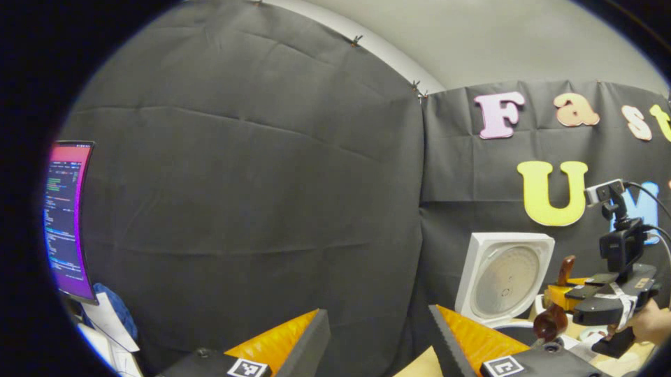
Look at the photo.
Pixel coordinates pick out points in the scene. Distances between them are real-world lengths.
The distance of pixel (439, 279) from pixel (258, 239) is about 90.0 cm.
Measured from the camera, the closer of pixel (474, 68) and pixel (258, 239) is pixel (258, 239).
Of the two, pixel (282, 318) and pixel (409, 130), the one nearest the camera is pixel (282, 318).
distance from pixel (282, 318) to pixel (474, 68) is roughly 339.7 cm
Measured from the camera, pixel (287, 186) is 70.0 cm away.
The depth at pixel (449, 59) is 218.7 cm.
